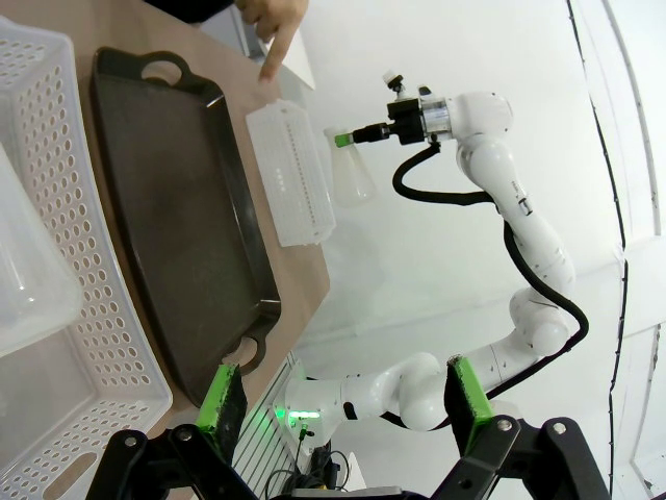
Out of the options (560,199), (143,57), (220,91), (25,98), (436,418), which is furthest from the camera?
(560,199)

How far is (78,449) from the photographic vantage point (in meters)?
0.188

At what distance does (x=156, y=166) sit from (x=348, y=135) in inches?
16.19

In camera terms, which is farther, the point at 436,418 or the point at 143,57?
the point at 436,418

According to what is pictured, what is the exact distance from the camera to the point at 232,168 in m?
0.558

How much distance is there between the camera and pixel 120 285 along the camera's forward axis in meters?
0.230

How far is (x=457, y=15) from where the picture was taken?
1.388 m

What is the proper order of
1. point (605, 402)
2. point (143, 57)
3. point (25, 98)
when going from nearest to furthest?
point (25, 98)
point (143, 57)
point (605, 402)

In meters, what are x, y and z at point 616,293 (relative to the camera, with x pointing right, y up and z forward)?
(1.622, -0.217, 1.719)

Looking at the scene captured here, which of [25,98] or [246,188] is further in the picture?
[246,188]

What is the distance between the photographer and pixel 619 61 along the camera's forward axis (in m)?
1.375

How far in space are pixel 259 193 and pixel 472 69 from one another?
4.280ft

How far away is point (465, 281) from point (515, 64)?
1.085 metres

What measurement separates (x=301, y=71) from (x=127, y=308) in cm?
114.4

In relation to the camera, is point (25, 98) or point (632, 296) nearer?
point (25, 98)

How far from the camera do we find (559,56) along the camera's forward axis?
139.5 cm

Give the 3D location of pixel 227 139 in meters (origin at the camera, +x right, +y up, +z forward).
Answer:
(-0.163, 0.180, 0.552)

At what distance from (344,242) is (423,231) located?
0.374 metres

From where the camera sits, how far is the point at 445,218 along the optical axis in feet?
5.610

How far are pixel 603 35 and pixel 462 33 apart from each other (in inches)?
32.97

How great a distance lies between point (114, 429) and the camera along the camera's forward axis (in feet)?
0.692

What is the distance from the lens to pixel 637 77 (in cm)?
135.3

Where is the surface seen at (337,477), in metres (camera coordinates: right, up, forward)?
(0.018, -0.768, 1.152)
